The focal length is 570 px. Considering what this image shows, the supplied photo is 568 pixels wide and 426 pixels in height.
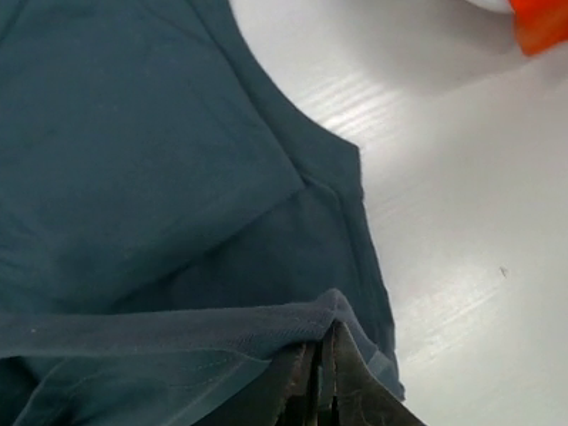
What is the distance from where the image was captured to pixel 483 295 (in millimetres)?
352

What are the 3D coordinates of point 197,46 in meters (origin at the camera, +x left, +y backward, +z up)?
(0.048, -0.336, 0.094)

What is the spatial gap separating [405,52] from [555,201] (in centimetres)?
13.7

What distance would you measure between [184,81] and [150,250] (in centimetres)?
9.8

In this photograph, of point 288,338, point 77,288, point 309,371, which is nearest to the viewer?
point 309,371

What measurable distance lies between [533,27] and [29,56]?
267mm

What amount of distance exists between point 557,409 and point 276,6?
316mm

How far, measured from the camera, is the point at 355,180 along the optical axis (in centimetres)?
34.1

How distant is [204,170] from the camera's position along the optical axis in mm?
336

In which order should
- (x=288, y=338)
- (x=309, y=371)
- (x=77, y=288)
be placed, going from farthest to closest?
(x=77, y=288), (x=288, y=338), (x=309, y=371)

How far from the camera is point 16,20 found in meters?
0.331

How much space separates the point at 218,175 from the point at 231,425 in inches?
10.27

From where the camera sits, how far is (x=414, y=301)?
35.0 centimetres

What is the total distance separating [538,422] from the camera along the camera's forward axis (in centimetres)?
35.5

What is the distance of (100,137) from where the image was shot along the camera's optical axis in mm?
335

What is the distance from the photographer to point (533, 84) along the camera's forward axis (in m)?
0.350

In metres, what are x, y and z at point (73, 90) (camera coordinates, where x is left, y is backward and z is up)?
(0.117, -0.334, 0.068)

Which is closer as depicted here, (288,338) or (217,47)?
(288,338)

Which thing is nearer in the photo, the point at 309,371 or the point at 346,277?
the point at 309,371

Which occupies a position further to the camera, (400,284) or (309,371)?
(400,284)

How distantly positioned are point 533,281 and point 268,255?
0.174 m

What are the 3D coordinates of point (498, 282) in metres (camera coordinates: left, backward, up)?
(-0.140, -0.352, -0.045)

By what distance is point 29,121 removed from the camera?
0.333 meters
